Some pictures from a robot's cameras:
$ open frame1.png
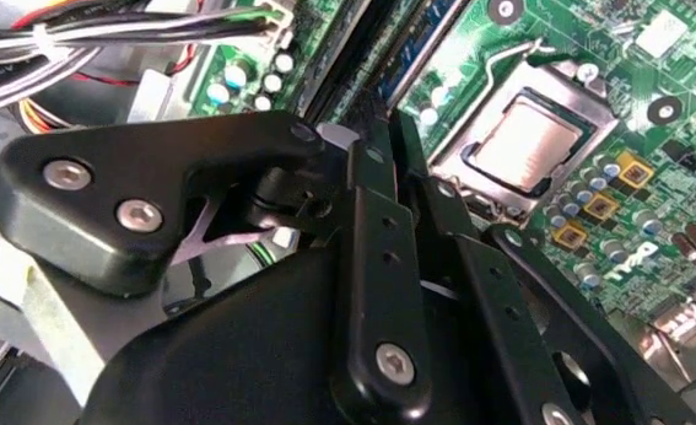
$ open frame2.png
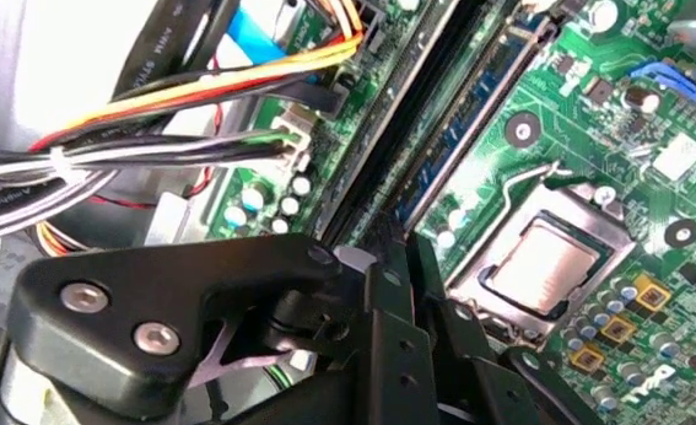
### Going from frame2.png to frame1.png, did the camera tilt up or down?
down

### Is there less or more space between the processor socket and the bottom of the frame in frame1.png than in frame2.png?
more

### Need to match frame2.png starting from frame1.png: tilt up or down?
up

